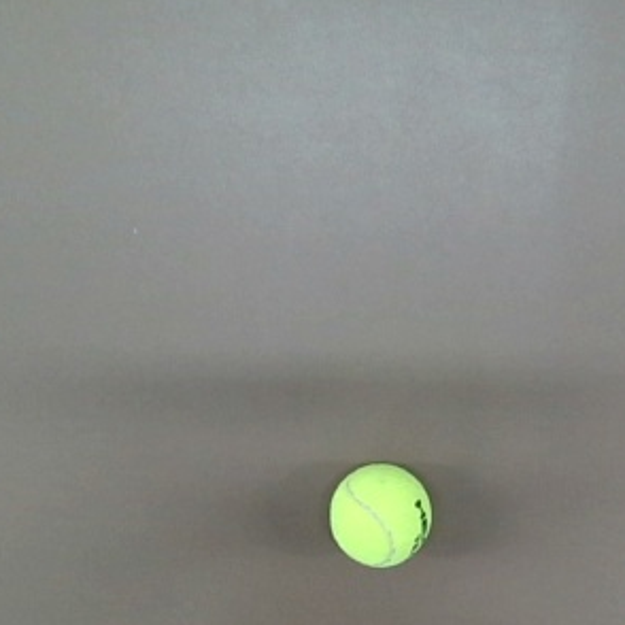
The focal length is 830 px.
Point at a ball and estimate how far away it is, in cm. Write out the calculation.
Location: (381, 515)
Edge pixels: (343, 552), (417, 478)
Apparent size = sqrt((417 - 343)^2 + (552 - 478)^2) = 105 px
Real size: about 6.6 cm
Distance from the camera = focal length * real size / apparent size = 830 * 6.6 / 105 = 52.2 cm
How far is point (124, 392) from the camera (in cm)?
54.1
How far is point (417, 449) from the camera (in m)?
0.552
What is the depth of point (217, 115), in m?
0.501
